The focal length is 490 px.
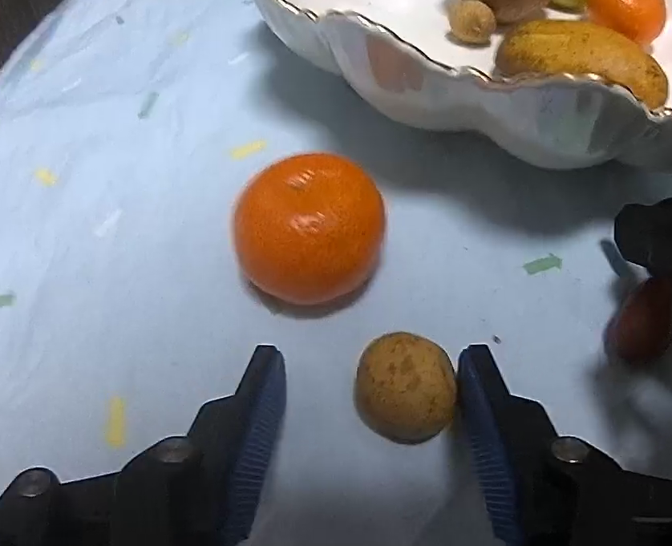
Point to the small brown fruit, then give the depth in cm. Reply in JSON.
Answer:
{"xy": [406, 386], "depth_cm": 11.3}

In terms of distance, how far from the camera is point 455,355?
139 millimetres

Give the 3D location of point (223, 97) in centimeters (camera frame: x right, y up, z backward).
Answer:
(-5.2, 7.9, -21.2)

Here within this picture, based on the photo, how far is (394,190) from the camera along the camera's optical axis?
0.575ft

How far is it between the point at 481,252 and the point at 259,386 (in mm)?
89

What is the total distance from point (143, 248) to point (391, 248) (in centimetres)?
8.6

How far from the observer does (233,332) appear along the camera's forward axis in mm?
146

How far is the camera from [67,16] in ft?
0.920

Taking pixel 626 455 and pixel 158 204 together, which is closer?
pixel 626 455

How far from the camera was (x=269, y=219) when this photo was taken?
0.131 meters

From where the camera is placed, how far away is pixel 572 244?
0.157 m

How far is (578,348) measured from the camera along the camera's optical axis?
136mm

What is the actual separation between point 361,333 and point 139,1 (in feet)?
0.936

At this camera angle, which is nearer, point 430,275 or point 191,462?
point 191,462

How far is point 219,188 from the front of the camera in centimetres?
18.0

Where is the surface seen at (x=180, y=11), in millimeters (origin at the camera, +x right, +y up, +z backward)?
(-101, 161, -268)

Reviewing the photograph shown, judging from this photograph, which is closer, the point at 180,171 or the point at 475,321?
the point at 475,321

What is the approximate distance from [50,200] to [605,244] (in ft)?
0.711
